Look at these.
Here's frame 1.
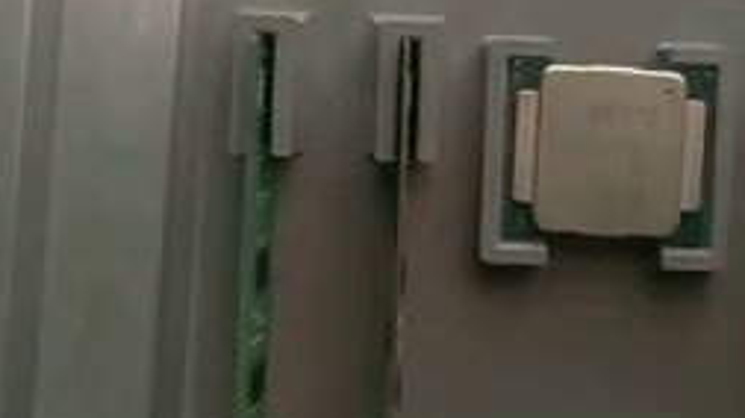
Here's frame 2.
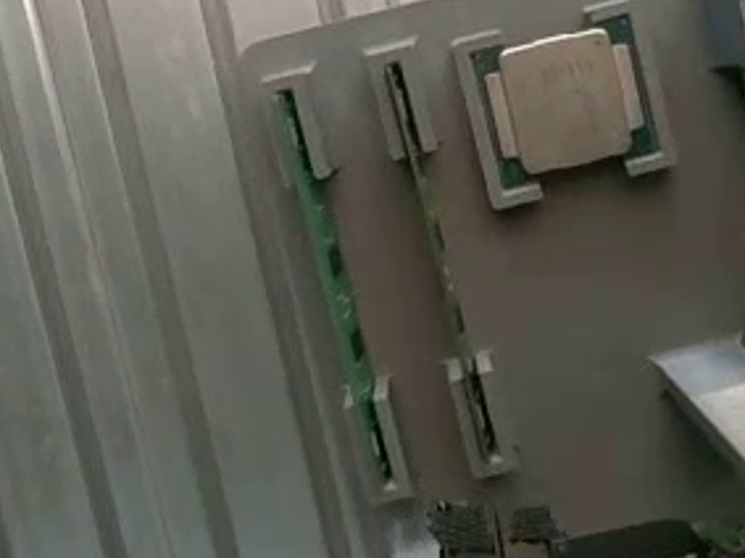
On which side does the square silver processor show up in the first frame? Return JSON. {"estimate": "right"}
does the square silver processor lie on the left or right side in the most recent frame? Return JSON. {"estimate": "right"}
